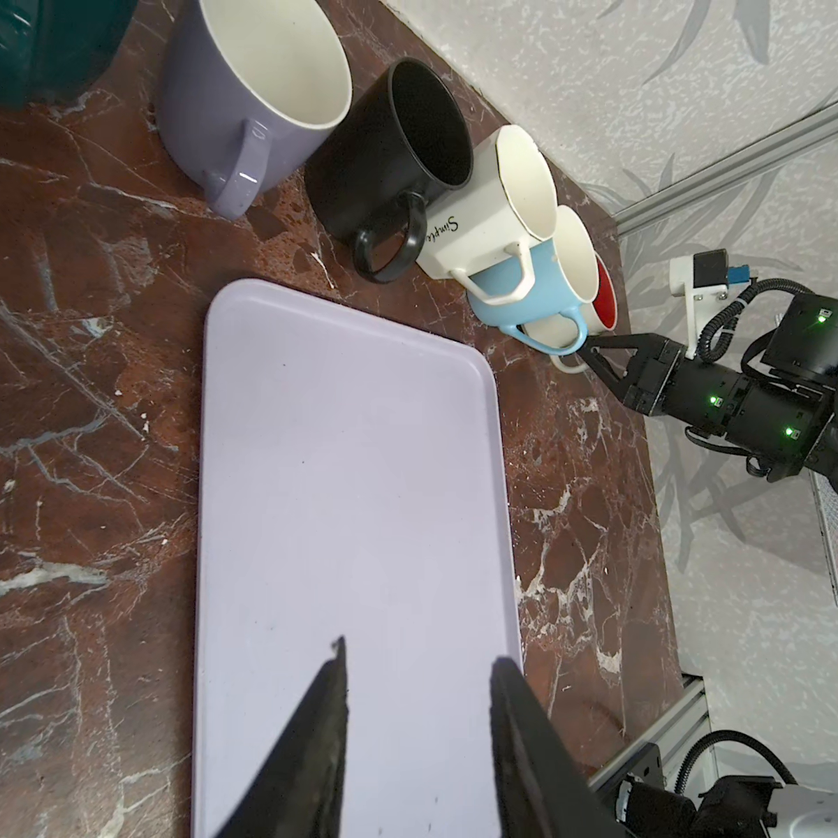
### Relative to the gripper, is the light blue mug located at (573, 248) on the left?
No.

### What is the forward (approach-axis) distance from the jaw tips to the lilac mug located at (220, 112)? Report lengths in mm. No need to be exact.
212 mm.

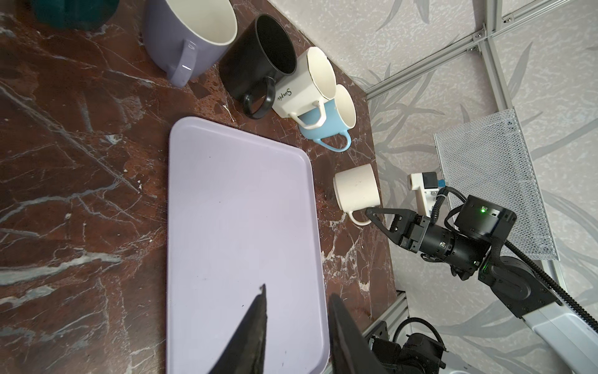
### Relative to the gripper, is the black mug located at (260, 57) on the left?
Yes.

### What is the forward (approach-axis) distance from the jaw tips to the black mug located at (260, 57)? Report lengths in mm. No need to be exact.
259 mm.

